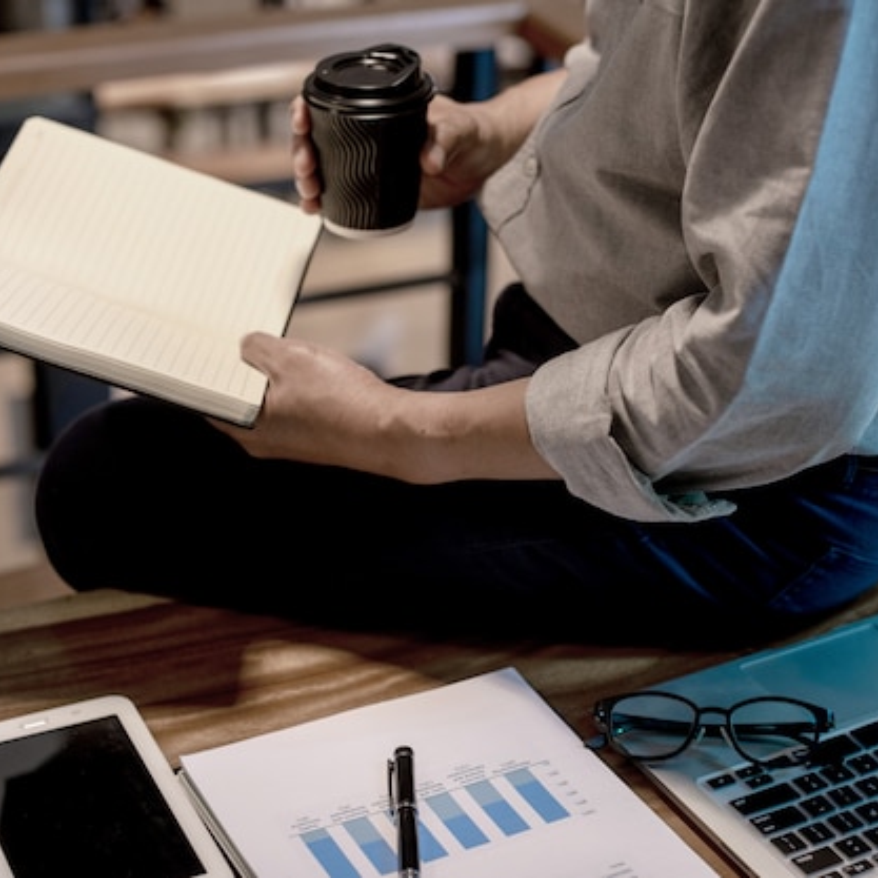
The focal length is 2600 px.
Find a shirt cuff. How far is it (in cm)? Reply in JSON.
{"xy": [594, 445], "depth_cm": 149.4}
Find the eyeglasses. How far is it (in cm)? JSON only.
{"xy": [687, 723], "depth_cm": 156.2}
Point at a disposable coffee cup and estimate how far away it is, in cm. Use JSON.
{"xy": [369, 137], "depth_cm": 167.6}
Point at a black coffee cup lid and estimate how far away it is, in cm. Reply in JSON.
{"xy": [371, 76], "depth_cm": 167.8}
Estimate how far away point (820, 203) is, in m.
1.393
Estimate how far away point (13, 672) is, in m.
1.629
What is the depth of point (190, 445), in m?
1.688
